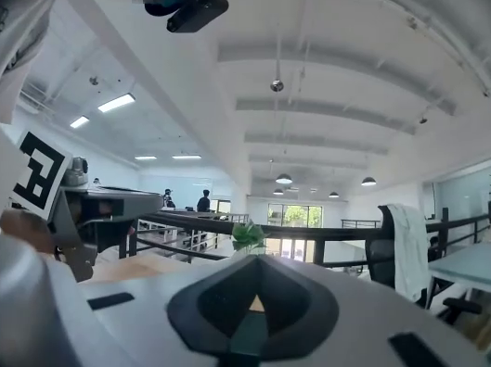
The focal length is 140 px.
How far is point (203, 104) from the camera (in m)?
2.04
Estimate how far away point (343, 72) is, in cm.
181.0
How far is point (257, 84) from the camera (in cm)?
265.2
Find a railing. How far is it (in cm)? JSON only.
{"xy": [194, 224], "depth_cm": 89.2}
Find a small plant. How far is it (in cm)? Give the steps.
Pixel: (248, 235)
Endpoints: (233, 240), (264, 234)
Size in the image = √((264 − 233)² + (240 − 234)²) = 32 px
Actual size ≈ 12.7 cm
Depth = focal length × actual size ÷ size in the image = 140 × 12.7 ÷ 32 = 55.6 cm
